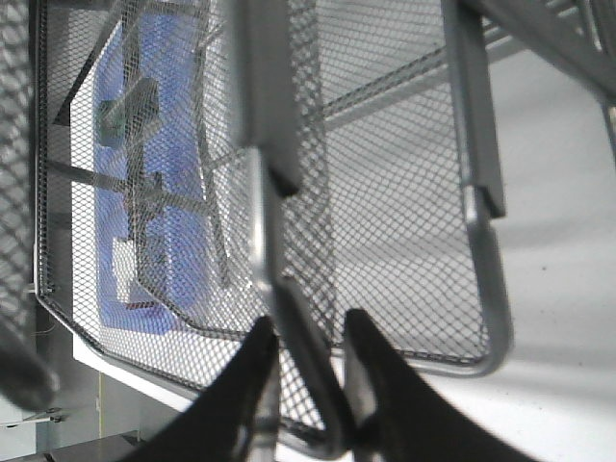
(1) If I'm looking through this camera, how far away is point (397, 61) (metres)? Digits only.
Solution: 0.224
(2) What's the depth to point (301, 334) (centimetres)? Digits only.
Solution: 7.9
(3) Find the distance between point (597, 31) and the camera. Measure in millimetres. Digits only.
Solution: 141
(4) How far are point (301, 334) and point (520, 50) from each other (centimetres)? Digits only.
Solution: 15.7
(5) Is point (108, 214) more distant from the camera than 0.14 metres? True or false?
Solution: True.
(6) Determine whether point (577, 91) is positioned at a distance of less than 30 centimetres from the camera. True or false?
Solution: True.
